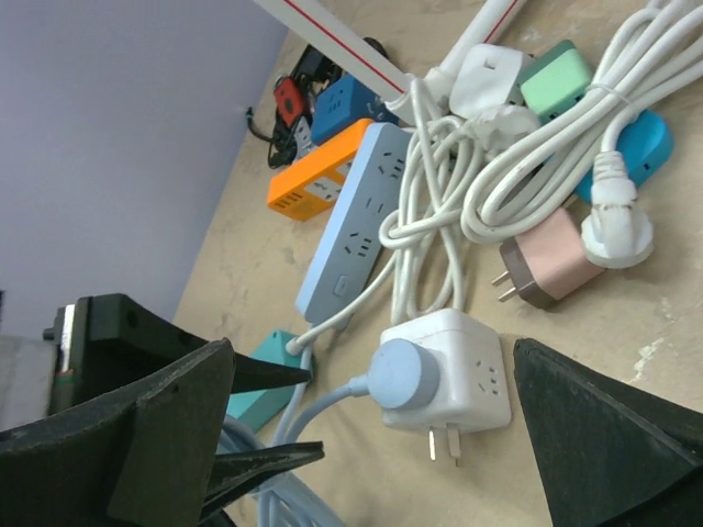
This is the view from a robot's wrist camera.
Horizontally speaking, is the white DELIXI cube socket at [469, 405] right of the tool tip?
Yes
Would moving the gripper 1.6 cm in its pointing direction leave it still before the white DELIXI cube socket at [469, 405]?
Yes
